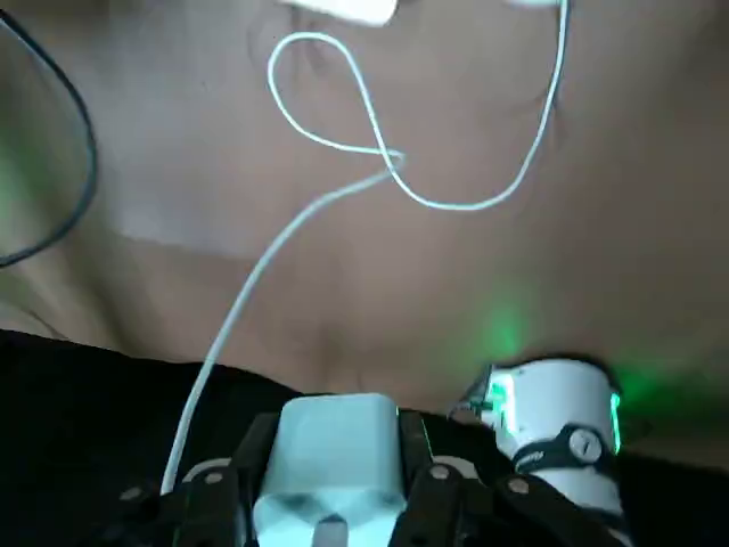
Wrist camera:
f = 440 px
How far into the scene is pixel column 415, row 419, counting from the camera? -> About 13.9 centimeters.
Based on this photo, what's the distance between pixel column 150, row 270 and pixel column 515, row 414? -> About 53.6 centimeters.
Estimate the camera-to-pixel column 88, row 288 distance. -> About 66.6 centimeters.
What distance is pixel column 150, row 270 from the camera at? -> About 60.5 centimeters.
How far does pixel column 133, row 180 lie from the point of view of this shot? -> About 48.7 centimeters.
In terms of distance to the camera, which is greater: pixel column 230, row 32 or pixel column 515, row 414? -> Pixel column 515, row 414.
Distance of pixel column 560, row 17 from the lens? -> About 30.7 centimeters.
